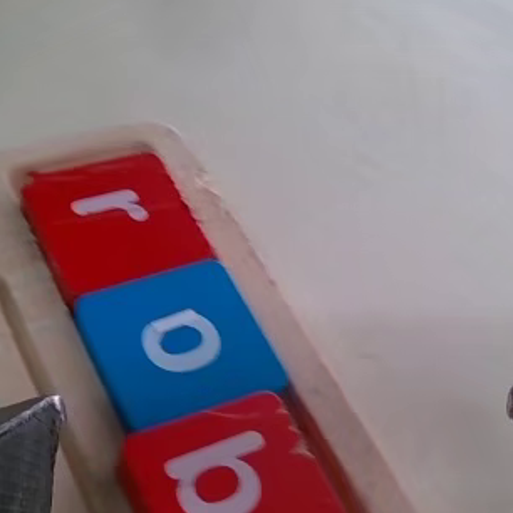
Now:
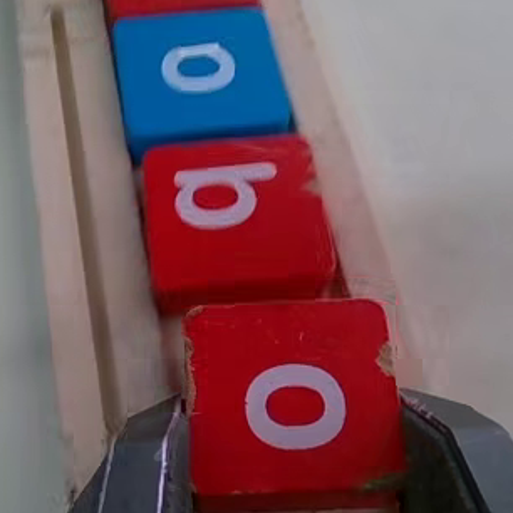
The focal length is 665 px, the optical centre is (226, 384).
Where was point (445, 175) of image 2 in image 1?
out of view
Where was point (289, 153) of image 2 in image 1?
moved
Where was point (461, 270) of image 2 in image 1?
out of view
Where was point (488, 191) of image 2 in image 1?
out of view
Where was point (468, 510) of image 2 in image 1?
on the gripper
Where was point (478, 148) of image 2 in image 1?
out of view
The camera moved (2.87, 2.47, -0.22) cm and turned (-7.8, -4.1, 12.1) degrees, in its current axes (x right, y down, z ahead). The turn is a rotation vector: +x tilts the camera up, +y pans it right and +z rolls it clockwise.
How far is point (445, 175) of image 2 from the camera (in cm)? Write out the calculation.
Match in image 1: out of view, so can't triangulate
Depth: about 13.3 cm
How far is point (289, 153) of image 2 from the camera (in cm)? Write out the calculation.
Match in image 1: it moved, so can't triangulate
Depth: about 12.2 cm
